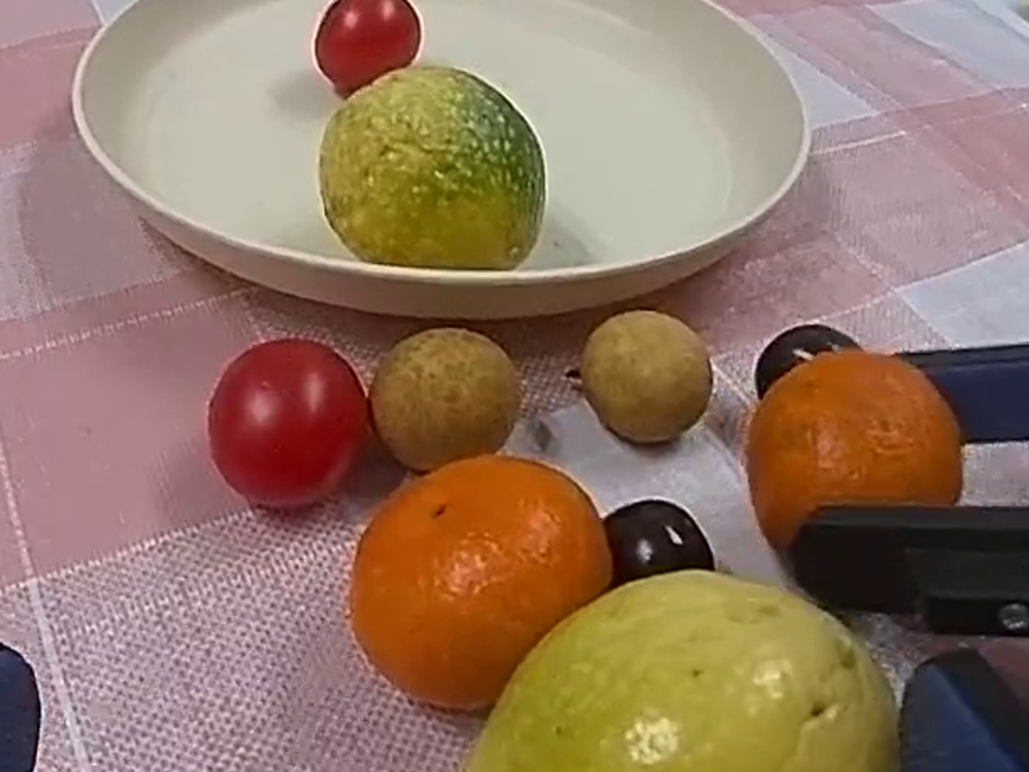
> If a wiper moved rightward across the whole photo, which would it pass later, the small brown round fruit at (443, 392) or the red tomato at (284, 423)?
the small brown round fruit
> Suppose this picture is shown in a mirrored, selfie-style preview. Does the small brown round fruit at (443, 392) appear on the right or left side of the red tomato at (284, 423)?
left
